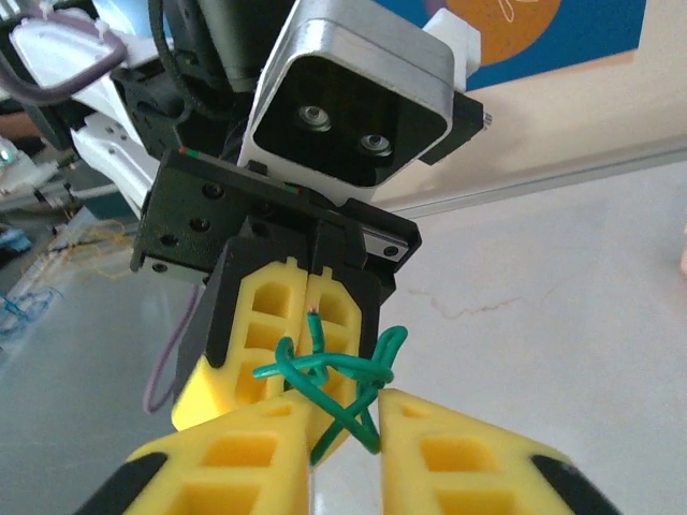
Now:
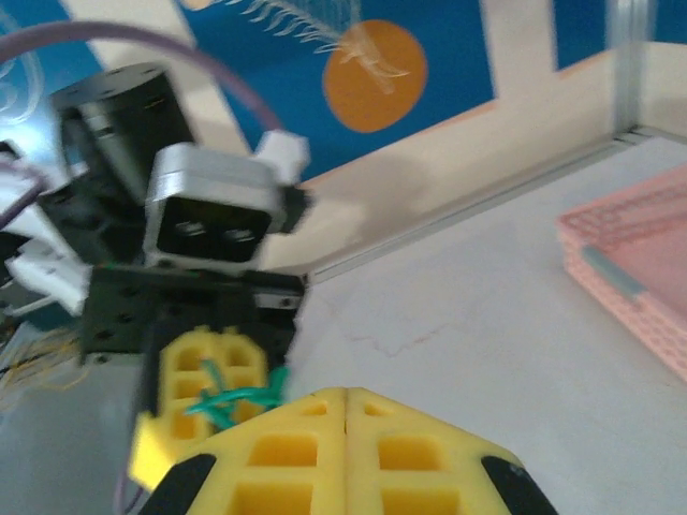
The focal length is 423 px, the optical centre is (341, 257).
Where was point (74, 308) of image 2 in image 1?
[133, 197]
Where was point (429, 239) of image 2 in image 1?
[515, 201]
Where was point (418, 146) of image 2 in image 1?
[526, 92]
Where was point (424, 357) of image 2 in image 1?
[487, 328]
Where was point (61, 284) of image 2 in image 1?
[122, 168]
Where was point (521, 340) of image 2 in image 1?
[606, 334]
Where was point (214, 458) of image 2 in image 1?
on the gripper
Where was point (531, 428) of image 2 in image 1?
[602, 435]
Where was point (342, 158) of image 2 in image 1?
hidden
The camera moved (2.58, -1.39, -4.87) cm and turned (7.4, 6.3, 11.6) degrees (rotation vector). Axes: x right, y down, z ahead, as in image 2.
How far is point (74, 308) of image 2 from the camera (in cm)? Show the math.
Same point in image 1: (133, 197)
Lens distortion: small
Corrected for the turn = (133, 197) rotated by (-7.4, -6.3, -11.6) degrees = (70, 300)
Disparity in y = 300 - 308 = -8 px, too small to triangulate
Depth by eye ~ 44.3 cm
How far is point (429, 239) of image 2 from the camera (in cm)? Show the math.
Same point in image 1: (515, 201)
Lens distortion: small
Corrected for the turn = (515, 201) rotated by (-7.4, -6.3, -11.6) degrees = (453, 229)
Disparity in x = 453 - 429 = 24 px
Pixels from centre = 453 - 341 = 112 px
Depth = (focal length * move right - pixels from centre * move ahead) / disparity = (423 * 2.58 - 112 * (-4.87)) / 24 = (1091.34 - (-545.44)) / 24 = 1636.78 / 24 = 68.2 cm
